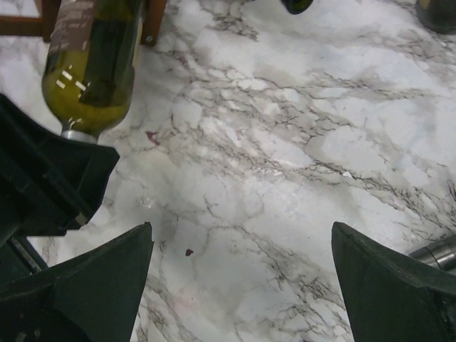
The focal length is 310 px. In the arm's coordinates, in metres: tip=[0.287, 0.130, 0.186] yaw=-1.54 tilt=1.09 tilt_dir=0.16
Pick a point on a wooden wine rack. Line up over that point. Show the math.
Wooden wine rack: pixel (12, 25)
Going straight down, the gripper lands at: (287, 243)
Offset right in the picture ≈ -0.249 m
Offset up in the picture ≈ 0.212 m
Picture right, in the arm's axes = (cos(yaw), sin(yaw)) = (cos(-1.54), sin(-1.54)) = (0.031, -1.000)
Picture up, in the arm's axes = (-sin(yaw), cos(yaw)) = (1.000, 0.031)
Move = offset right × picture right + offset up × picture up = -0.249 × (0.031, -1.000) + 0.212 × (1.000, 0.031) = (0.204, 0.256) m
Target = tip + move = (0.287, 0.130) + (0.204, 0.256) = (0.491, 0.386) m
Distance to move = √(0.204² + 0.256²) = 0.327 m
Already lined up (within 0.02 m)? 0.327 ≥ 0.02, so no
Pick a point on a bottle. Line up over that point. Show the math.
Bottle: pixel (87, 80)
Going straight down, the gripper lands at: (287, 243)
Offset right in the picture ≈ -0.148 m
Offset up in the picture ≈ 0.134 m
Picture right, in the arm's axes = (cos(yaw), sin(yaw)) = (cos(-1.54), sin(-1.54)) = (0.031, -1.000)
Picture up, in the arm's axes = (-sin(yaw), cos(yaw)) = (1.000, 0.031)
Move = offset right × picture right + offset up × picture up = -0.148 × (0.031, -1.000) + 0.134 × (1.000, 0.031) = (0.129, 0.152) m
Target = tip + move = (0.287, 0.130) + (0.129, 0.152) = (0.416, 0.282) m
Distance to move = √(0.129² + 0.152²) = 0.199 m
Already lined up (within 0.02 m)? 0.199 ≥ 0.02, so no
